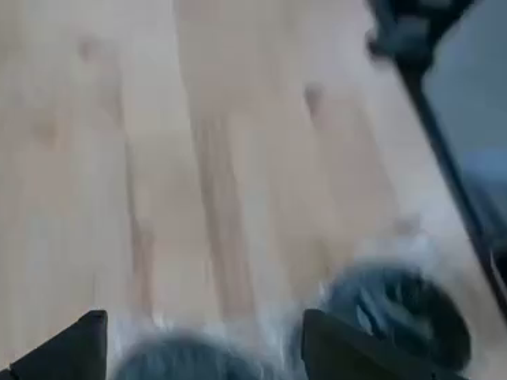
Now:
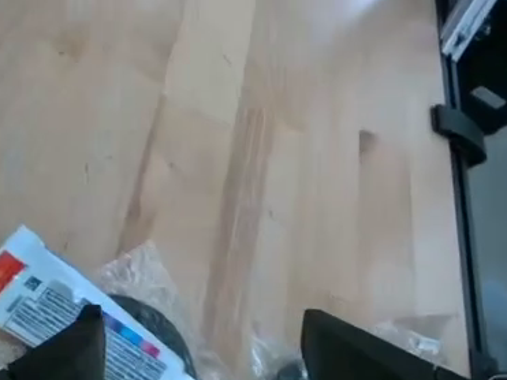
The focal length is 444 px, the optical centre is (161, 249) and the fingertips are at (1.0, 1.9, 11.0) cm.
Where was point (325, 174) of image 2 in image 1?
[284, 141]
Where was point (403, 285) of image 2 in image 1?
[382, 200]
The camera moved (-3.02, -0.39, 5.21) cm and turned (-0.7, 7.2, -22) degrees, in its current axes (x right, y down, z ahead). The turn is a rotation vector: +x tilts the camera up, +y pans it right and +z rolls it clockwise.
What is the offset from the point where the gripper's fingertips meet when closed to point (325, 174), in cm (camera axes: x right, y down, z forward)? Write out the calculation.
In image 1: (284, 141)
Lens distortion: small
Corrected for the turn = (284, 141) rotated by (0.7, -7.2, 22) degrees = (258, 181)
Disparity in x = 258 − 325 = -67 px
Pixels from centre = 258 − 161 = 97 px
Depth = (focal length × move right − pixels from centre × move ahead) / disparity = (444 × (-3.02) − 97 × 5.21) / (-67) = (-1340.88 − 505.37) / (-67) = -1846.25 / (-67) = 27.6 cm
Right of the camera ≈ 10.3 cm
Down from the camera ≈ -4.7 cm
Offset = (right, down, depth) − fingertips = (10.3, -4.7, 27.6) − (1.0, 1.9, 11.0) = (9.3, -6.6, 16.6) cm
Between the fingers? no
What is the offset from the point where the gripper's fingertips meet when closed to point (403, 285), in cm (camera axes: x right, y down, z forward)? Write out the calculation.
In image 1: (382, 200)
Lens distortion: small
Corrected for the turn = (382, 200) rotated by (0.7, -7.2, 22) degrees = (320, 269)
Disparity in x = 320 − 403 = -83 px
Pixels from centre = 320 − 161 = 159 px
Depth = (focal length × move right − pixels from centre × move ahead) / disparity = (444 × (-3.02) − 159 × 5.21) / (-83) = (-1340.88 − 828.39) / (-83) = -2169.27 / (-83) = 26.1 cm
Right of the camera ≈ 14.4 cm
Down from the camera ≈ 2.1 cm
Offset = (right, down, depth) − fingertips = (14.4, 2.1, 26.1) − (1.0, 1.9, 11.0) = (13.4, 0.2, 15.1) cm
Between the fingers? no
